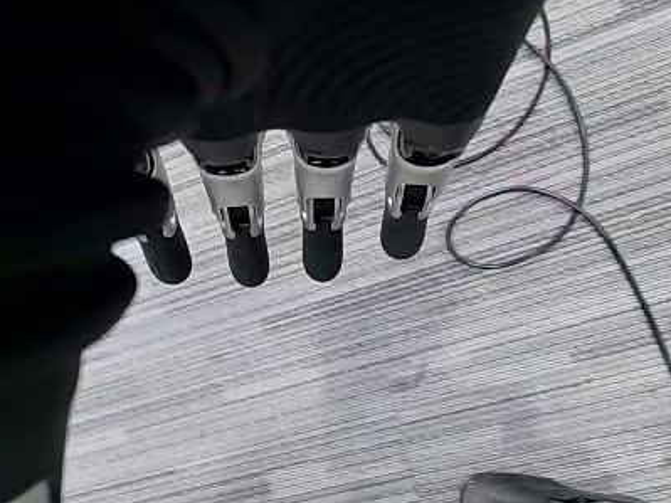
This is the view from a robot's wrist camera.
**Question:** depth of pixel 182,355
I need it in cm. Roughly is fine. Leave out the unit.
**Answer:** 77

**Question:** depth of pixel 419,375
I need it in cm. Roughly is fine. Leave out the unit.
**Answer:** 66

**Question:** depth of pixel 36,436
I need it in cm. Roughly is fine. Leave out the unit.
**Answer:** 6

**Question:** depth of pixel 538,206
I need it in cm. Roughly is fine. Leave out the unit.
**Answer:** 66

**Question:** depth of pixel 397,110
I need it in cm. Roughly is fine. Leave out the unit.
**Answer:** 8

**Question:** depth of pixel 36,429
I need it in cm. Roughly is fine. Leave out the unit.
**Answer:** 6

